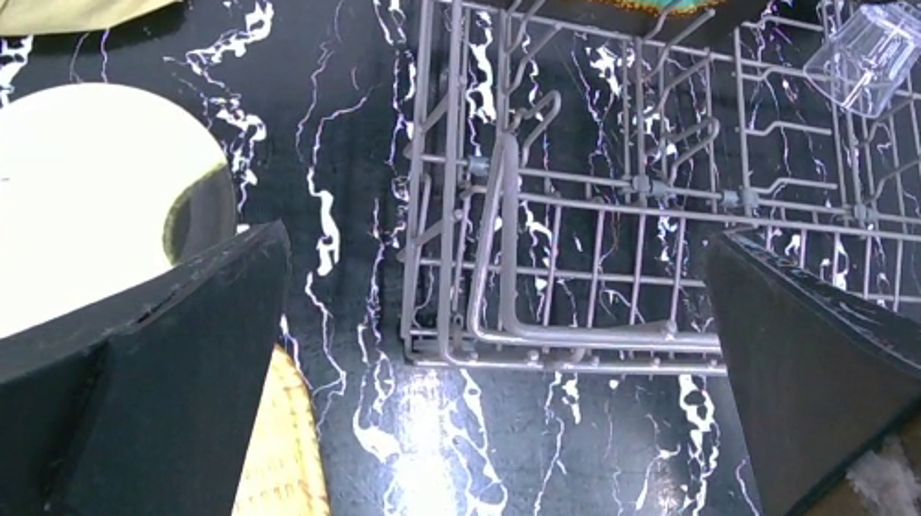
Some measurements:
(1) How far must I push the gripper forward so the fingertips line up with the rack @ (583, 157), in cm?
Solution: about 25.2 centimeters
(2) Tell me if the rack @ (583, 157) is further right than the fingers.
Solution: yep
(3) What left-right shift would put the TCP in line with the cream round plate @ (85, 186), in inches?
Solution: left 9.4 inches
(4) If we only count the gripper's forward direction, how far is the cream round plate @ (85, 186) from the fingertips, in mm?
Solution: about 163 millimeters
